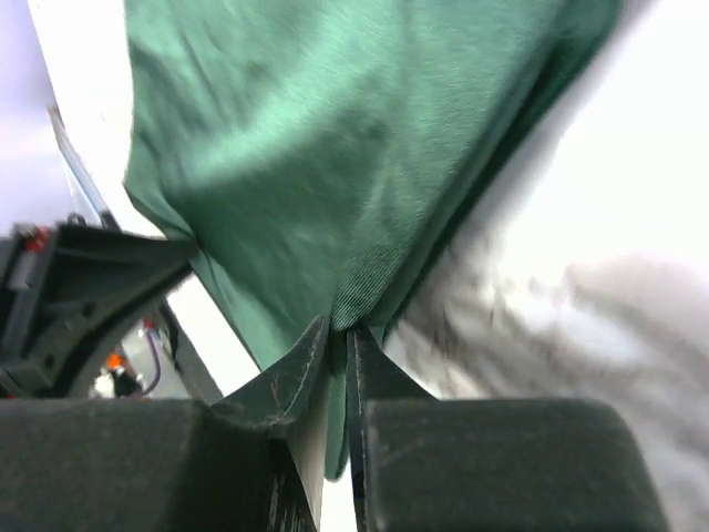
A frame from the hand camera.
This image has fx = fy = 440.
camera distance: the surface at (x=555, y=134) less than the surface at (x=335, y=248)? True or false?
True

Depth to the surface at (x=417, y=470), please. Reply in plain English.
The depth is 3.1 centimeters.

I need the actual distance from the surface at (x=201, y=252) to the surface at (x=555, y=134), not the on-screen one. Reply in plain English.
Straight line: 24.2 centimeters.

